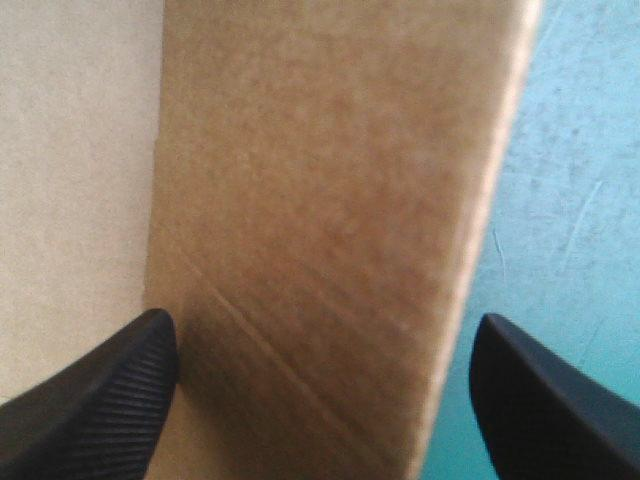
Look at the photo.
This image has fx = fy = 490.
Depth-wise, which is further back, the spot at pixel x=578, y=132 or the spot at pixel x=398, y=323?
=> spot at pixel x=578, y=132
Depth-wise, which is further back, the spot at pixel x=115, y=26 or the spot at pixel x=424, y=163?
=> spot at pixel x=115, y=26
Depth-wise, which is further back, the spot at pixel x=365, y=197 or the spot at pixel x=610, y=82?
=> spot at pixel x=610, y=82
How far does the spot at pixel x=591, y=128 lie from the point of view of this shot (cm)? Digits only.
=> 15.8
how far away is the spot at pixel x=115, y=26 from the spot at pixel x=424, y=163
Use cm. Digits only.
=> 13.2
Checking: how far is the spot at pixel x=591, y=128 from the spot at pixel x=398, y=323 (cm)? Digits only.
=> 12.6
